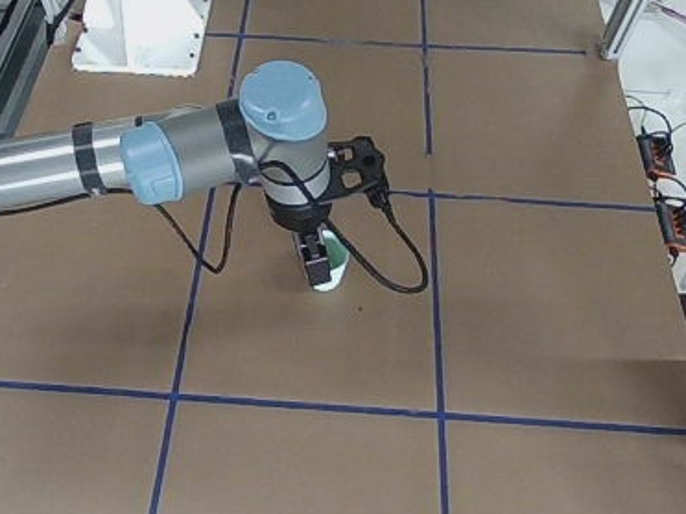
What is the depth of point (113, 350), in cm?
106.3
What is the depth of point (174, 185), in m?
0.625
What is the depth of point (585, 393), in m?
1.028
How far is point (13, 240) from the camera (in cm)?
118.2
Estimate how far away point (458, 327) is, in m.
1.088
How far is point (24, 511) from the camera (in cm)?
93.1
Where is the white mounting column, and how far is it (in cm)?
(133, 15), 135.9 cm
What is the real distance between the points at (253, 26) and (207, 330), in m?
0.727
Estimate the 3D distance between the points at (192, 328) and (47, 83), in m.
0.643
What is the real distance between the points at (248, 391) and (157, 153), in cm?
52.9
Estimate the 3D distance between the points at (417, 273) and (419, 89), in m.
0.432
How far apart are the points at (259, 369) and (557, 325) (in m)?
0.481
